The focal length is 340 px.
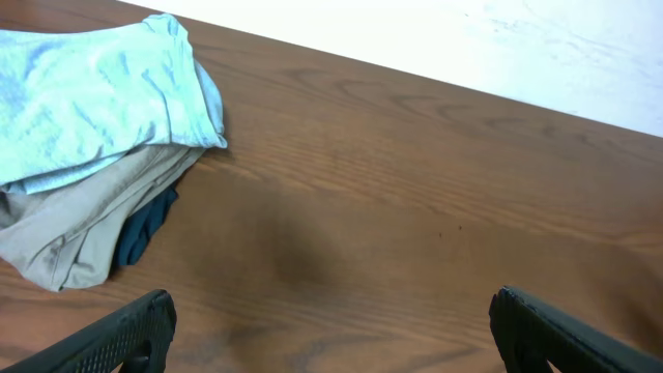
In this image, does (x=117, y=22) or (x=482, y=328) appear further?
(x=117, y=22)

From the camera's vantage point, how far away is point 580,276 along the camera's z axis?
48.5 cm

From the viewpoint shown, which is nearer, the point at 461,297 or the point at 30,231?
the point at 30,231

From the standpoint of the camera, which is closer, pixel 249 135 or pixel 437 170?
pixel 249 135

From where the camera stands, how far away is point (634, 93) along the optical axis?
0.703 meters

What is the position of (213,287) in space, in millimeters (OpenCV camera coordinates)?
(-130, 108, 360)

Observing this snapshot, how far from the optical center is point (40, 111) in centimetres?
29.5

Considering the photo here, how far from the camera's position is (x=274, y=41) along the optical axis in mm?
663

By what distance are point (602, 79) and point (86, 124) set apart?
2.884 feet

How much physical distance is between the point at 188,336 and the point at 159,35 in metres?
0.324

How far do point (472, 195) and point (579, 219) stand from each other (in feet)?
0.642

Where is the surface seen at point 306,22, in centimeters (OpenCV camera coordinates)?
(-5.4, -31.5, 64.0)

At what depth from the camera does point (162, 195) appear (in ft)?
1.257

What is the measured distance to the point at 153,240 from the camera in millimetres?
374

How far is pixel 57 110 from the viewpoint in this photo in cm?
30.0

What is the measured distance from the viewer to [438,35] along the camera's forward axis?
63.7cm

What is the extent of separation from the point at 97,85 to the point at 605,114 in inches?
36.93
